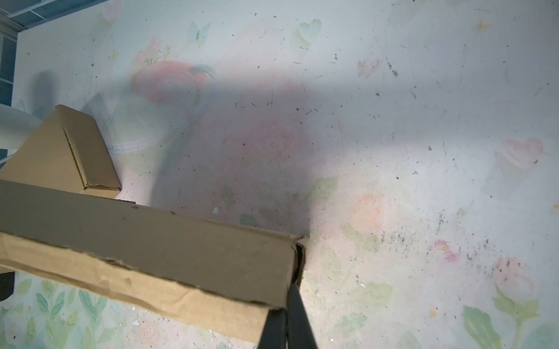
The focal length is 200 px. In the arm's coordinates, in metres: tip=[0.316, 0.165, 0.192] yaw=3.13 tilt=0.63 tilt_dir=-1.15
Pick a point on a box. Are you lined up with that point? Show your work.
Box: at (63, 159)
Going straight down, the gripper lands at: (282, 295)
Error right in the image ≈ -0.420 m
Error up in the image ≈ 0.111 m
Image right, in the arm's axes = (cos(yaw), sin(yaw)) = (cos(3.13), sin(3.13)) = (-1.000, 0.012)
Image up, in the arm's axes = (-sin(yaw), cos(yaw)) = (-0.012, -1.000)
Move = error right × image right + error up × image up = -0.420 × (-1.000, 0.012) + 0.111 × (-0.012, -1.000) = (0.419, -0.116) m
New position = tip + move = (0.316, 0.165) + (0.419, -0.116) = (0.735, 0.049) m
Distance to move = √(0.419² + (-0.116)²) = 0.435 m
Lined up (within 0.02 m)? 0.435 ≥ 0.02, so no
